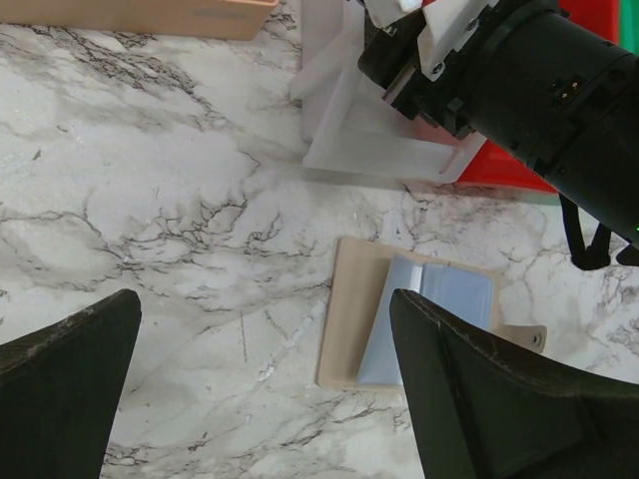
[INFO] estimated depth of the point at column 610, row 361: 18 inches
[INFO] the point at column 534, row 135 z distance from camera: 7 inches
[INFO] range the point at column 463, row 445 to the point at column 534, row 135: 6 inches
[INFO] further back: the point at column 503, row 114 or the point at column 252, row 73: the point at column 252, row 73
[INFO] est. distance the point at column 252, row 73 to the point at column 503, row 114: 6 inches
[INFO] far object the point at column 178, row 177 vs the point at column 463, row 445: the point at column 178, row 177
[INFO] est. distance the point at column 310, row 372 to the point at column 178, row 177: 6 inches
